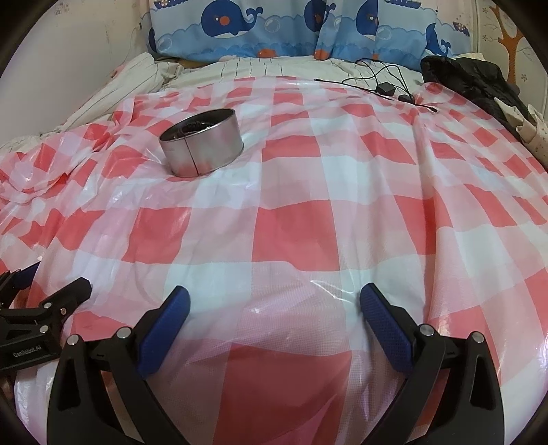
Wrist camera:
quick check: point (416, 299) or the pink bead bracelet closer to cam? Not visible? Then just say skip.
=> skip
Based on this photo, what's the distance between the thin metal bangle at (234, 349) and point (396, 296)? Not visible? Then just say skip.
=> skip
Where in the image can you see the tin? Not visible? Then just say skip.
=> (202, 146)
What's the z-distance of point (361, 362) from the camera?
=> About 8.0 centimeters.
